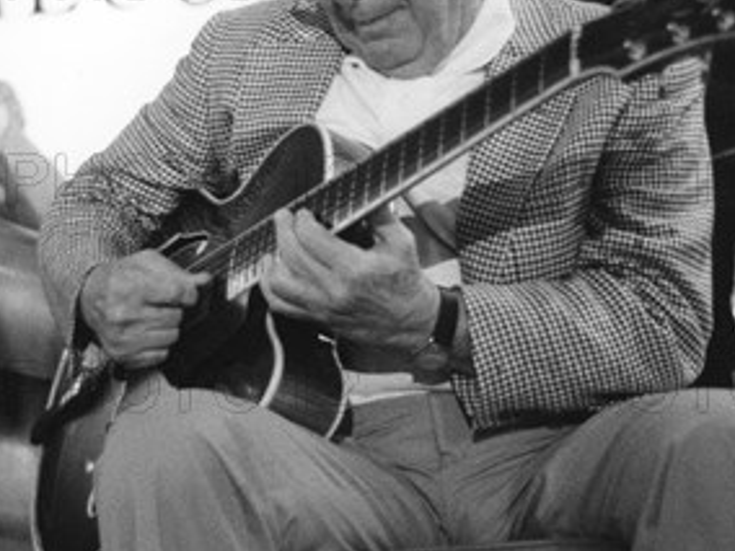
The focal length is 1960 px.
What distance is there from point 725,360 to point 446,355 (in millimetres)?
1700

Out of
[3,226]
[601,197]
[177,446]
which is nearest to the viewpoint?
[177,446]

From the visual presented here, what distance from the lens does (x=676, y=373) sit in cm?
224

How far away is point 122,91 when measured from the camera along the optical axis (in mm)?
3861

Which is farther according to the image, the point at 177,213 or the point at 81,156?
the point at 81,156

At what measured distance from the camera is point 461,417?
7.57ft

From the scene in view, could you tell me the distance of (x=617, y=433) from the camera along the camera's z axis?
203cm

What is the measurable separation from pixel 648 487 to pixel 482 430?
354 mm

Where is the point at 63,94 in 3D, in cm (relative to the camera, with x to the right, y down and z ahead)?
(-61, -36, 386)

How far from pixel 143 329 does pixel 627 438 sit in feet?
1.98

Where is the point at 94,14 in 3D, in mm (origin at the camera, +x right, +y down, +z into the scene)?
(-549, -526, 3906)

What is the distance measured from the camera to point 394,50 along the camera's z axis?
8.20 feet

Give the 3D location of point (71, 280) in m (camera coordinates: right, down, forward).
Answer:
(-0.37, 0.01, 2.43)

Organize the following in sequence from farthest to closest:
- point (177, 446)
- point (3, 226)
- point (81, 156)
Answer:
point (81, 156), point (3, 226), point (177, 446)

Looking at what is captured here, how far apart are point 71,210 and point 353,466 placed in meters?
0.62

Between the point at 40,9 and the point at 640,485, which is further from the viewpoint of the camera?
the point at 40,9

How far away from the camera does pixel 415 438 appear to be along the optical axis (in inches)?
90.9

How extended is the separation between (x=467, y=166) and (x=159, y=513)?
2.07 feet

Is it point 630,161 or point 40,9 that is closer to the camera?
point 630,161

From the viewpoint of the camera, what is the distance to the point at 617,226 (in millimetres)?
2304

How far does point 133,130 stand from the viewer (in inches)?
103

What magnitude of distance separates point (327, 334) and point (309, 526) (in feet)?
0.92

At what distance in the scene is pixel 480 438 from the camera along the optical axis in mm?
2278
